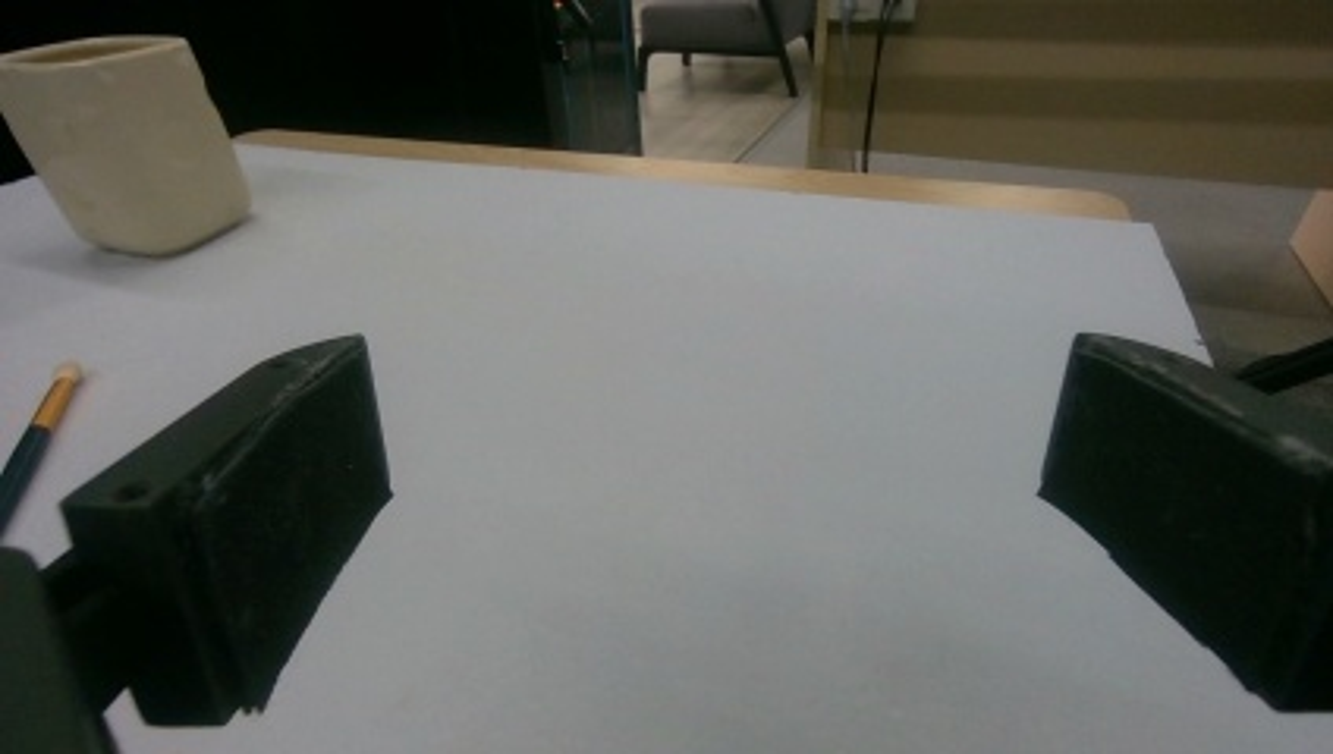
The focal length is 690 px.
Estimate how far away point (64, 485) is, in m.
0.250
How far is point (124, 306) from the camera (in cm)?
36.2
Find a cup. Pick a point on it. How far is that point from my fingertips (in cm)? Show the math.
Where the fingertips would meet: at (719, 416), depth ~ 11.2 cm
Cup: at (108, 111), depth ~ 35.9 cm
Forward = object depth - fingertip depth = 35.9 - 11.2 = 24.7 cm
Right of the fingertips ~ -30.3 cm
Down from the fingertips ~ -14.7 cm
Distance = sqrt(forward**2 + right**2 + down**2) = sqrt(24.7**2 + (-30.3)**2 + (-14.7)**2) = 41.8 cm
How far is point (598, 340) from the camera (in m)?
0.305
